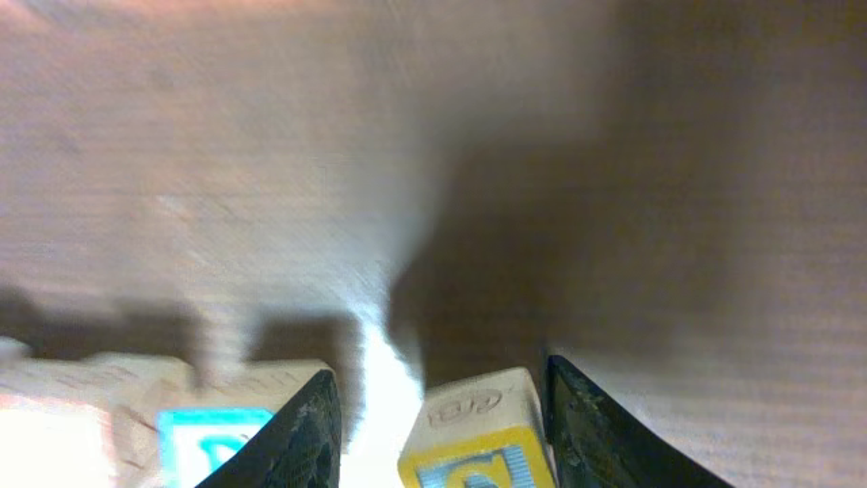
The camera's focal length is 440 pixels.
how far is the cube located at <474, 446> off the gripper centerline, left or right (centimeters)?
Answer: It comes to 0.9 centimeters right.
